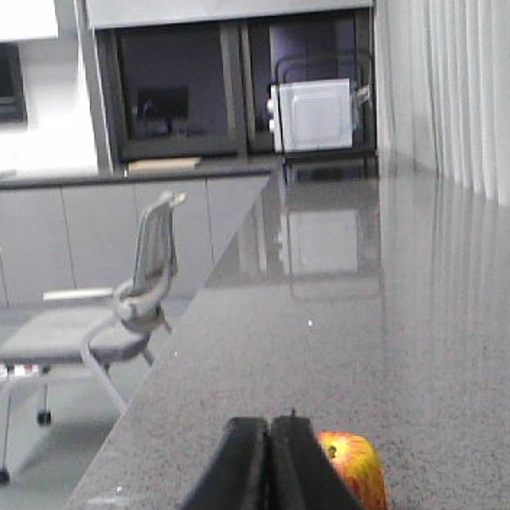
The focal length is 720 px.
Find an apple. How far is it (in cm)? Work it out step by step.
Location: (352, 457)
Edges: (335, 431), (387, 509)
Span in pixels = √((387 − 335)² + (509 − 431)²) = 94 px
Physical span ≈ 5.8 cm
Depth = focal length × physical span / span in pixels = 720 × 5.8 / 94 = 44.4 cm
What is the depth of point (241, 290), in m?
1.14
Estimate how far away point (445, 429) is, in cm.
61.2
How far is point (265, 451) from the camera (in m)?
0.11
